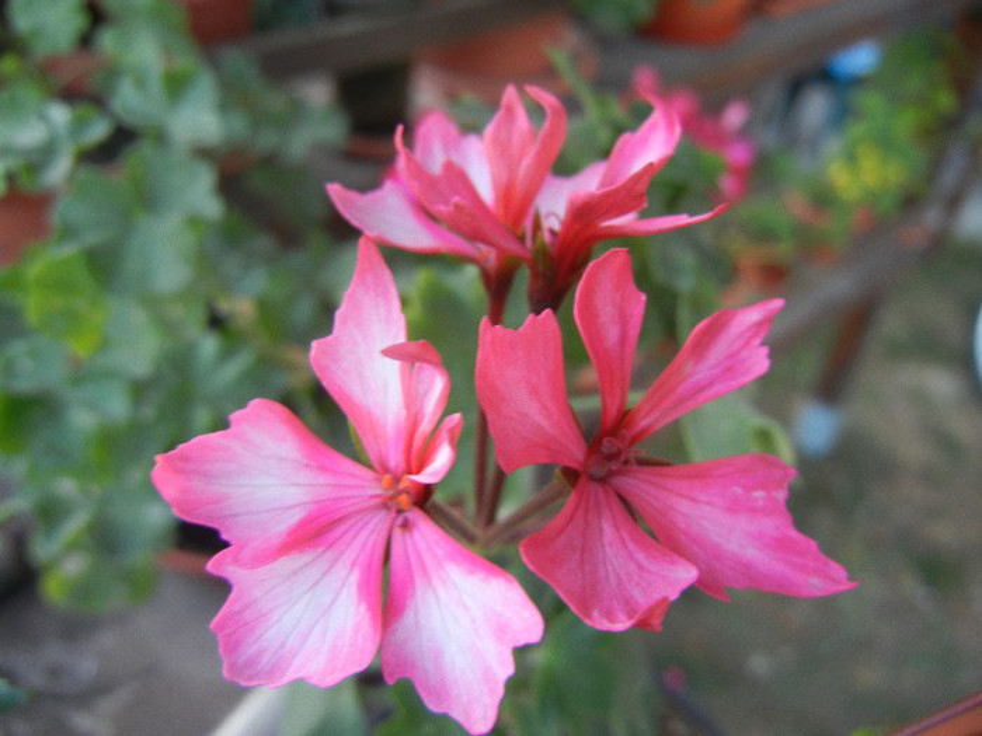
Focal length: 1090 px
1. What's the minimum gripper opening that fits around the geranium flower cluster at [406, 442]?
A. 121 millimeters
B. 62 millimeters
B
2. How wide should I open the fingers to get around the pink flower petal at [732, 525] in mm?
14 millimeters.
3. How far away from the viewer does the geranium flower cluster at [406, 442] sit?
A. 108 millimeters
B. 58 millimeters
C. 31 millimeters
A
